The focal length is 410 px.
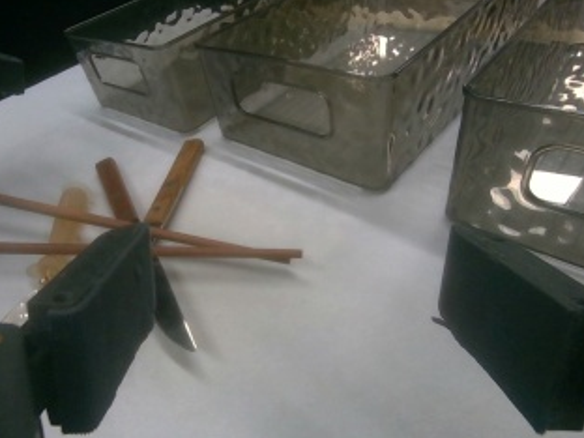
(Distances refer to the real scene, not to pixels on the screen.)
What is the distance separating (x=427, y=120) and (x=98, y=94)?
0.319m

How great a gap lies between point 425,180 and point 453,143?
0.149 ft

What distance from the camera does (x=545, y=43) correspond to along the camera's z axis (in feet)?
0.919

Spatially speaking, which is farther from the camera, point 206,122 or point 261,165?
point 206,122

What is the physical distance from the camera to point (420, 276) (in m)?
0.211

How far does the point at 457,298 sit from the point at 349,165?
174 millimetres

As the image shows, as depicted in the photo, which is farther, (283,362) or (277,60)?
(277,60)

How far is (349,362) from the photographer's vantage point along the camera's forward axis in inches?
7.13

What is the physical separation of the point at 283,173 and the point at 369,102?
0.088 meters

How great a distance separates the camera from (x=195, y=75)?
321 mm

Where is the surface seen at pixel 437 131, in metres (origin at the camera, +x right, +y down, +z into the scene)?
(0.098, -0.059, 0.286)

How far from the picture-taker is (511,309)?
7.5 cm

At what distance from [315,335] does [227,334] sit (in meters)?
0.043

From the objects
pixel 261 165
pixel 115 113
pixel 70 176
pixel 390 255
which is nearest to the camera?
pixel 390 255

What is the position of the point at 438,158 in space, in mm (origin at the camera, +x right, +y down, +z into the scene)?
(96, -40, 277)

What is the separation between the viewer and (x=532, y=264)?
0.251 feet

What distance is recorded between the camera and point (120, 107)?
383mm

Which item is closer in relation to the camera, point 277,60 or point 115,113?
point 277,60

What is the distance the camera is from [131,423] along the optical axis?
0.169m

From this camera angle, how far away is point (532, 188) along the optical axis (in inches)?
7.51

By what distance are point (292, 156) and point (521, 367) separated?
22.8cm

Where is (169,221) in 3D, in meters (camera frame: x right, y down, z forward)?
(-0.081, 0.002, 0.264)

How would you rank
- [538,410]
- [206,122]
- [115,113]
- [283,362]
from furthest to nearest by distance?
[115,113], [206,122], [283,362], [538,410]
